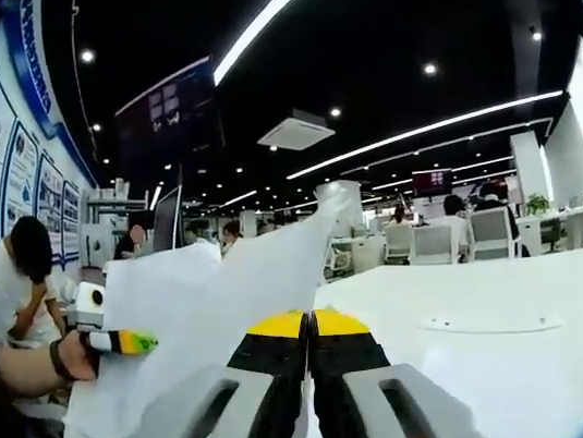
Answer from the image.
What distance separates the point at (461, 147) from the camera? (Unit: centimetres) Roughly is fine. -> 447cm
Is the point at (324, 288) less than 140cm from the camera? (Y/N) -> Y
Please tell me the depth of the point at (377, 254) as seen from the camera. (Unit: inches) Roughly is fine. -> 140in
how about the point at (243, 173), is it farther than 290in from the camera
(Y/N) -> N
